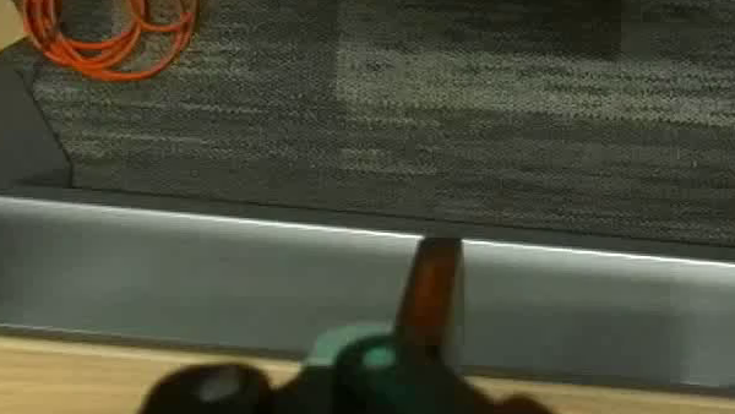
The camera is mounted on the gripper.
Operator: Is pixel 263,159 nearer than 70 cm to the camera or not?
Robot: No
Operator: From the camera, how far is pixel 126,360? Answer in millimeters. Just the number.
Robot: 311
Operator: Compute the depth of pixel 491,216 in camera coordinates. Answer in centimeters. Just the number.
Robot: 140.6
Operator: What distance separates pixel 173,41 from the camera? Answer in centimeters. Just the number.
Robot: 145.7
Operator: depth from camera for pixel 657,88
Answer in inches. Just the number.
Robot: 52.0
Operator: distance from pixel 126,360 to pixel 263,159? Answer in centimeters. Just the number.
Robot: 116.2
